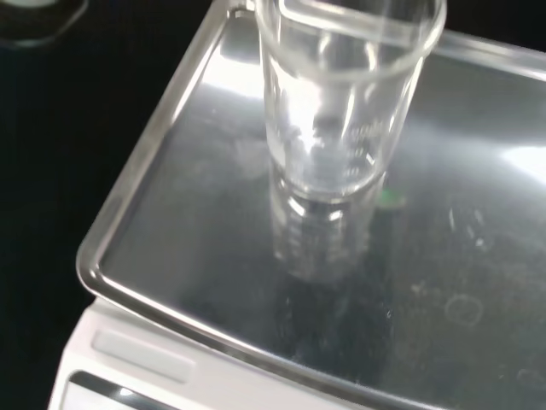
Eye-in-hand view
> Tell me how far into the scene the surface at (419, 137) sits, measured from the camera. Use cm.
It's roughly 22.3 cm from the lens.
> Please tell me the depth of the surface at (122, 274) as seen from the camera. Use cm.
Close to 20.0 cm.
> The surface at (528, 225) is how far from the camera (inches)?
I'd say 8.1 in.
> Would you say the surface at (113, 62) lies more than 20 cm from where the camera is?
yes
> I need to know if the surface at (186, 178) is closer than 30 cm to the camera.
yes
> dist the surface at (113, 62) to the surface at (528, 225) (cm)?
Straight line: 23.2 cm.
